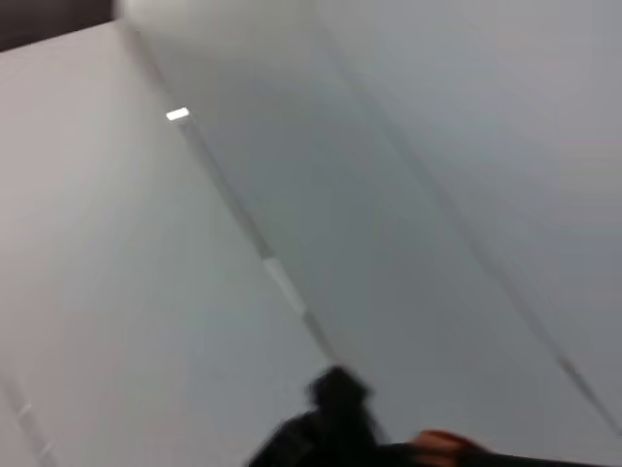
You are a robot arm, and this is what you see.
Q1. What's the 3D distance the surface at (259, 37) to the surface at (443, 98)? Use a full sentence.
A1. The distance of the surface at (259, 37) from the surface at (443, 98) is about 30.1cm.

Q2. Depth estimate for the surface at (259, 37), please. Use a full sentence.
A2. The surface at (259, 37) appears at a camera distance of 73.7cm.

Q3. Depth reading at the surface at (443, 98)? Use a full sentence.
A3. Relative to the camera, the surface at (443, 98) sits at a depth of 53.5cm.

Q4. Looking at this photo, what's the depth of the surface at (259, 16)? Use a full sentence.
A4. Measured from the camera, the surface at (259, 16) is 72.0cm away.

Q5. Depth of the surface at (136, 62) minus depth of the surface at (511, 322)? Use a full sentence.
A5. From the camera, the surface at (136, 62) is more distant than the surface at (511, 322) by 42.9cm.

